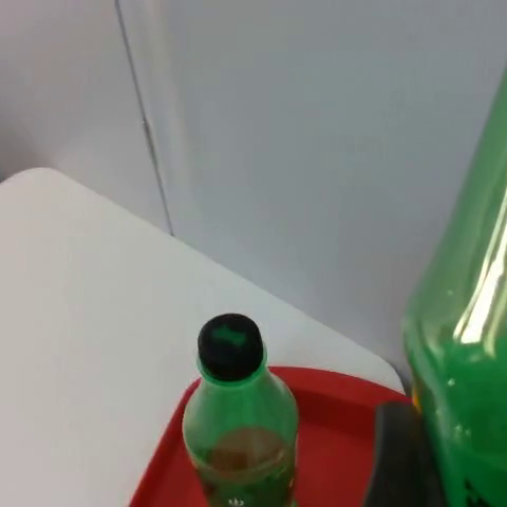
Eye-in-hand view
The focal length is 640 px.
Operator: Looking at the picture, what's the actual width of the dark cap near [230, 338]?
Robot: Just about 29 millimeters.
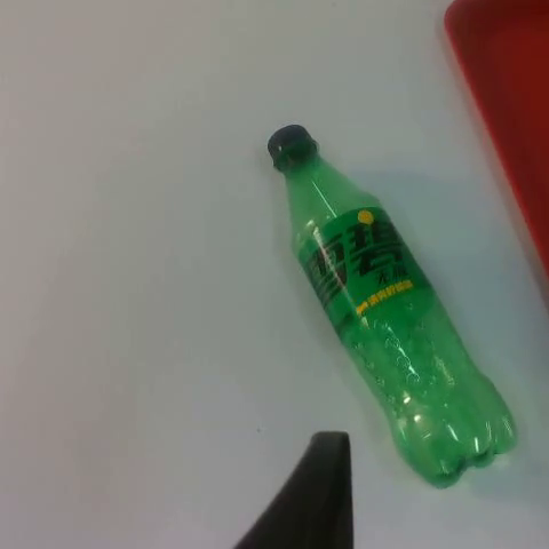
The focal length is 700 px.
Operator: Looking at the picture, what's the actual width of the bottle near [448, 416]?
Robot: Just about 59 millimeters.
